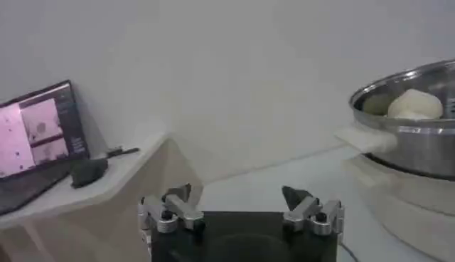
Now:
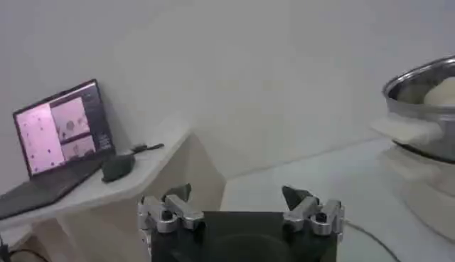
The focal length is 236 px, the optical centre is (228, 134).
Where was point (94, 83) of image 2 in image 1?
[68, 84]
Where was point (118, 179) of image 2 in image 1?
[88, 184]
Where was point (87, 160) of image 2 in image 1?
[58, 164]
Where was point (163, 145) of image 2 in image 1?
[138, 149]
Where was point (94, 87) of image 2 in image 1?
[68, 89]
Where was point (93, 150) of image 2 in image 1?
[65, 153]
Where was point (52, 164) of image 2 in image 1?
[21, 168]
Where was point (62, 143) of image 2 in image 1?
[33, 145]
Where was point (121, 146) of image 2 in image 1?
[95, 149]
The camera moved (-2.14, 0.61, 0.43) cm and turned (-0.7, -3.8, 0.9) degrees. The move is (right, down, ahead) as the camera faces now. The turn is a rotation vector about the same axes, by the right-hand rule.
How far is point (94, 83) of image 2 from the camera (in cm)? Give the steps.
Match in image 1: (68, 84)
Lens distortion: small
With the camera's turn undone = (68, 84) rotated by (0.7, 3.8, -0.9) degrees = (89, 85)
Parallax in x = 89 - 94 = -5 px, too small to triangulate
Depth by eye ≈ 75.4 cm
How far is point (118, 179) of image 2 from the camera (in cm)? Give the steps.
Match in image 1: (88, 184)
Lens distortion: small
With the camera's turn undone = (88, 184) rotated by (0.7, 3.8, -0.9) degrees = (109, 181)
Parallax in x = 109 - 118 = -9 px, too small to triangulate
Depth by eye ≈ 51.0 cm
